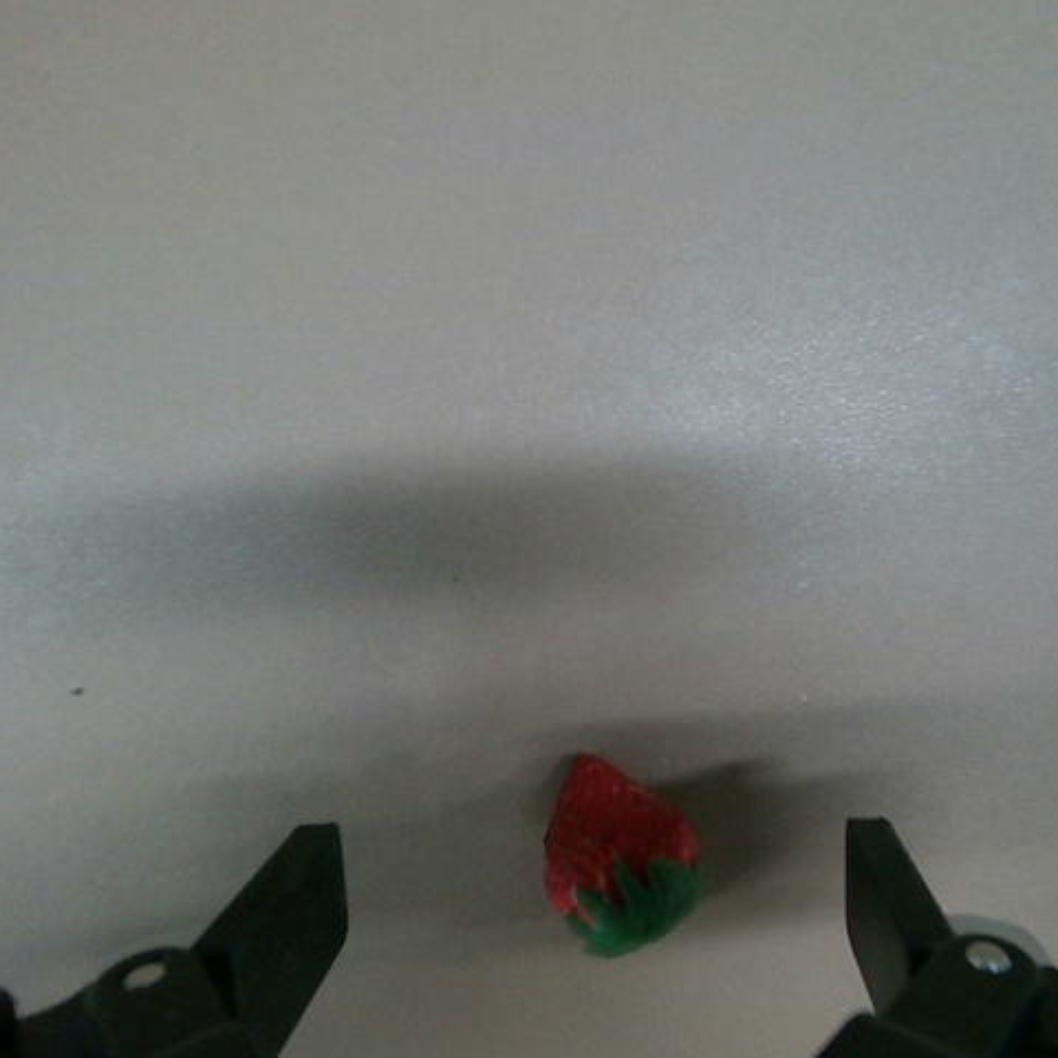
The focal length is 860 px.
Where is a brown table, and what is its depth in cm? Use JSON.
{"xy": [649, 331], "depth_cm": 18.3}
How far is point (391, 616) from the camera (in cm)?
18.8
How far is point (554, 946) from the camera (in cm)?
19.4
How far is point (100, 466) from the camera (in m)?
0.185
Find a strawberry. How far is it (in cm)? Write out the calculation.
Location: (616, 862)
Edges: (549, 823), (687, 915)
Apparent size = sqrt((687 - 549)**2 + (915 - 823)**2) = 166 px
True size ~ 3.3 cm
Depth = focal length * true size / apparent size = 860 * 3.3 / 166 = 17.1 cm
